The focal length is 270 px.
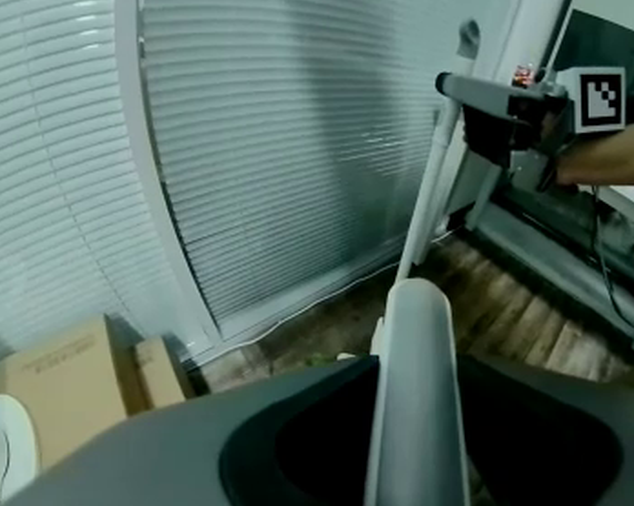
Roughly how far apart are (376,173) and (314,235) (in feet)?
0.88

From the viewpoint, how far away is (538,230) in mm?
1241

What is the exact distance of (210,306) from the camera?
0.79 metres

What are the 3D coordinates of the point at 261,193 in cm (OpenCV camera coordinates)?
(-13.2, -13.6, 66.2)

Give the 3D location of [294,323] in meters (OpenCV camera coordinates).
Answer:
(-0.081, 0.235, 0.955)

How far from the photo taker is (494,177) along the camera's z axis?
3.702 feet

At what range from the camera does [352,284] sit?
1066mm

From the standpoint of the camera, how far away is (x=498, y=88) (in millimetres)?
188

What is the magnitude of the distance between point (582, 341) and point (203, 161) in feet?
4.74

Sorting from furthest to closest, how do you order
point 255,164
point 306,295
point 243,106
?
point 306,295 → point 255,164 → point 243,106

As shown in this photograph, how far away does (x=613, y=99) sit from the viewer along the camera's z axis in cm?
13.3

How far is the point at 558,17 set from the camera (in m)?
0.64

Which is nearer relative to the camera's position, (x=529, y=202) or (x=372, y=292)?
(x=372, y=292)

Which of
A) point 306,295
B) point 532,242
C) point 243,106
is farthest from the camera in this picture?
point 532,242

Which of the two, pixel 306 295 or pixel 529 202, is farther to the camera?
pixel 529 202

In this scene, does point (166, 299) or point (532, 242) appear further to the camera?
point (532, 242)

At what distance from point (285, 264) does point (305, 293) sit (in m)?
0.18

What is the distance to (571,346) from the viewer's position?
768 mm

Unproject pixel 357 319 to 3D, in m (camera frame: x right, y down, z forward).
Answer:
(0.136, 0.235, 0.958)

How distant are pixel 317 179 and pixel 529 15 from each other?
1.02 meters

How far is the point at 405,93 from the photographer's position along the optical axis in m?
0.66

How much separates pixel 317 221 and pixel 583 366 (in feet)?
3.80

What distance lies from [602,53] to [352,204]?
1.03 meters
